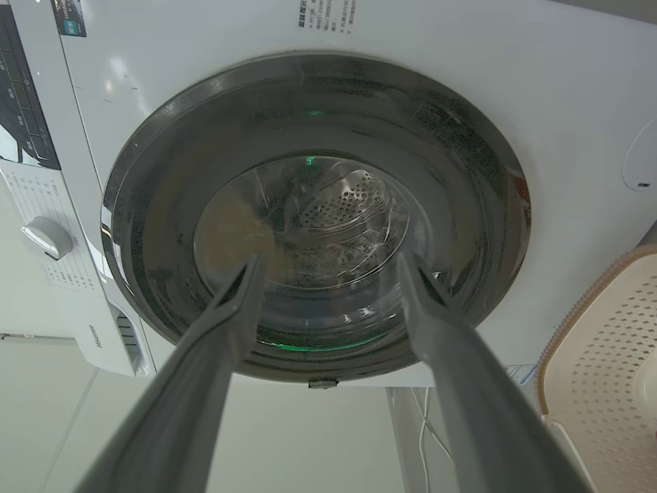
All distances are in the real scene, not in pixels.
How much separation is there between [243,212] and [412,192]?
0.675 feet

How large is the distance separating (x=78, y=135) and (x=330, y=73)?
10.52 inches

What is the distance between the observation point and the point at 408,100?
28.4cm

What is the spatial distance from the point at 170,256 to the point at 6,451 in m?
1.289

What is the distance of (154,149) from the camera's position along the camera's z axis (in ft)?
0.964

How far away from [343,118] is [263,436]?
128.3 centimetres

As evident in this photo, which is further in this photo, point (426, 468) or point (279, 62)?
point (426, 468)

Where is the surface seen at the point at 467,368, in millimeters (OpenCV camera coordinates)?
(30, 26, 74)

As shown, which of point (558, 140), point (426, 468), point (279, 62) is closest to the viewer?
point (279, 62)

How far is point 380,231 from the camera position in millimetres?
468

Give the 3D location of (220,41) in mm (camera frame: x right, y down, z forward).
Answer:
(-93, -177, 286)

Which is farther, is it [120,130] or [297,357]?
[297,357]

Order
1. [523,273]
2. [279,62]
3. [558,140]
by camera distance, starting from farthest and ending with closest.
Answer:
[523,273] > [558,140] > [279,62]

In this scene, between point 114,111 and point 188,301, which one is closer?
point 114,111

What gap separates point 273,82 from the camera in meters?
0.267

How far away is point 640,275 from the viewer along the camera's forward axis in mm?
381

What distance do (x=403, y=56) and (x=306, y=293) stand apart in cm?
35.0

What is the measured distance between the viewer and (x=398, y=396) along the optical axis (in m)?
1.435

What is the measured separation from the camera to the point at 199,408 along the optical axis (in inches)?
2.73

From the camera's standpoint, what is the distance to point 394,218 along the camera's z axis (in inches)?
17.55

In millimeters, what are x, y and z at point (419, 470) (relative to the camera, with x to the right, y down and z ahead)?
(333, 817, 1230)

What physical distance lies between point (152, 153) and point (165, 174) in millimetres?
25

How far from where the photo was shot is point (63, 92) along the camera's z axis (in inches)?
12.30
